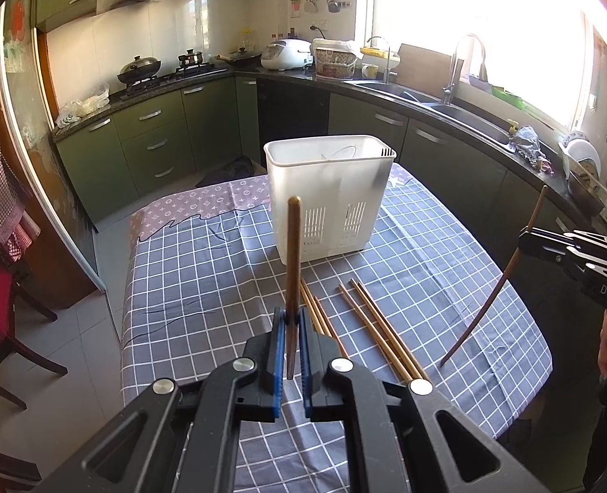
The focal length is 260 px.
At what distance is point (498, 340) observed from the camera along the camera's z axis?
10.61 inches

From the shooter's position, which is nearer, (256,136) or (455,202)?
(455,202)

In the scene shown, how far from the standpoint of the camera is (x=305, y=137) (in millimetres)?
1301

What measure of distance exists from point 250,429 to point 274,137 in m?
1.588

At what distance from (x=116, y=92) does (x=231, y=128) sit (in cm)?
101.5

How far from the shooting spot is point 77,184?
1.098 metres

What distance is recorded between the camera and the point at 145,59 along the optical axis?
43.12 inches

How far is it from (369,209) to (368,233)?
48 millimetres

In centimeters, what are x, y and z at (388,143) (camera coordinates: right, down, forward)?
(34.8, -41.8, 93.3)

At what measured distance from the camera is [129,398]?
0.203 m

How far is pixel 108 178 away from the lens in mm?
1261

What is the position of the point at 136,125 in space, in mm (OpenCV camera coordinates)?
(-1028, -767, 1205)

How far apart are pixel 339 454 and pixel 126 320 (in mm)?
310

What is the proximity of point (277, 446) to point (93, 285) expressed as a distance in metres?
1.417

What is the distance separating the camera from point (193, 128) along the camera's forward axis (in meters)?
1.521

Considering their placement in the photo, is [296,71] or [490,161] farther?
[296,71]

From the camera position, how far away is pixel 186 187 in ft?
5.766

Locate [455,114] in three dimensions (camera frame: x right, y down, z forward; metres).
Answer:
(0.742, -0.637, 0.948)

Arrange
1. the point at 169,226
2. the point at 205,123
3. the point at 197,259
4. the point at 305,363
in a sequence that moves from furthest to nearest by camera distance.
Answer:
1. the point at 205,123
2. the point at 169,226
3. the point at 197,259
4. the point at 305,363

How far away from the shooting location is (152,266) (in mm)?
342

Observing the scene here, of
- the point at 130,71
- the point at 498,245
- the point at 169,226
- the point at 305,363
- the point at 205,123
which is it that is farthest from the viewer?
the point at 205,123

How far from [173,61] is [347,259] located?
2.169 m

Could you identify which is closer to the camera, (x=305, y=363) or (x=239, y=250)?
(x=305, y=363)
